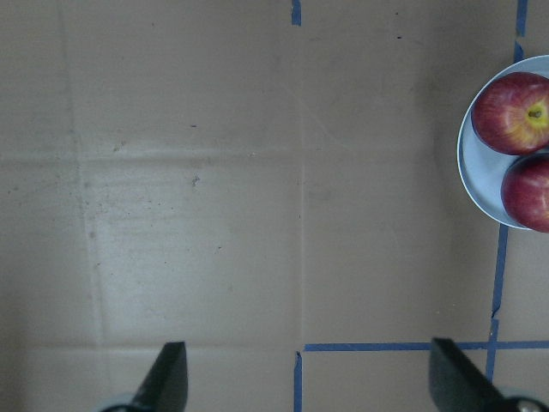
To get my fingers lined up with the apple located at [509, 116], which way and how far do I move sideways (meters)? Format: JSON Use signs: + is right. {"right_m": 0.202}
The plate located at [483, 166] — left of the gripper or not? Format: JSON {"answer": false}
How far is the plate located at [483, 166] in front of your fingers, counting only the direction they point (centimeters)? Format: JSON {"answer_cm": 28.8}
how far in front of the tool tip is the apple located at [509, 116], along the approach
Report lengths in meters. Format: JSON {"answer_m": 0.222}
